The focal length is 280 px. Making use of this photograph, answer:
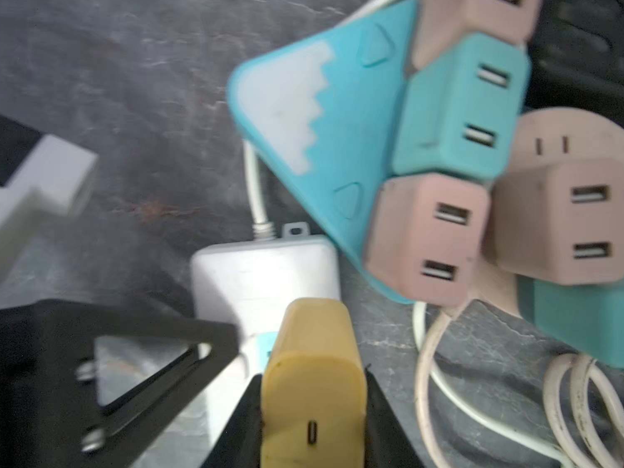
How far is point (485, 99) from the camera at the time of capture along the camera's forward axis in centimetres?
9.4

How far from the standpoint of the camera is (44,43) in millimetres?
172

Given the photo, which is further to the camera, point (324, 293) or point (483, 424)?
point (483, 424)

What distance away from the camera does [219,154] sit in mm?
173

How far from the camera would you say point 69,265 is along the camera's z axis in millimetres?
178

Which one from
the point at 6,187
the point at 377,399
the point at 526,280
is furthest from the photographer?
the point at 526,280

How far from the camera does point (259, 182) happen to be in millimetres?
173

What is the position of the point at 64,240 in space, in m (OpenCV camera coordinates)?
(-0.161, 0.004, 0.177)

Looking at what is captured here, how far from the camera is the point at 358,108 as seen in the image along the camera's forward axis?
13.0cm

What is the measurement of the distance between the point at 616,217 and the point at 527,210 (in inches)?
0.97

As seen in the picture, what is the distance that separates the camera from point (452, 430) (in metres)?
0.179

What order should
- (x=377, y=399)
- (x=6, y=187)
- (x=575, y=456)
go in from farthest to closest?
(x=575, y=456) → (x=6, y=187) → (x=377, y=399)

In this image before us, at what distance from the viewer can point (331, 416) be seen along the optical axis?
0.074 metres

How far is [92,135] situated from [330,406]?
20.2cm

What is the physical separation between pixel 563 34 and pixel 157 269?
0.805ft

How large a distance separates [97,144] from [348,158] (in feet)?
0.524

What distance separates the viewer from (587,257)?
0.329 ft

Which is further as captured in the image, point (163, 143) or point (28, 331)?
point (163, 143)

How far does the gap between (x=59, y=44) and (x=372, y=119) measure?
0.200 metres

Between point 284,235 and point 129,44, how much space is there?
145mm

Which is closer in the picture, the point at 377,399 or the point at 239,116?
the point at 377,399

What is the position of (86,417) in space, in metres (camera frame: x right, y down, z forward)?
(-0.074, 0.056, 0.089)

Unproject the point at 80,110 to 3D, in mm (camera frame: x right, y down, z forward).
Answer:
(-147, -73, 173)
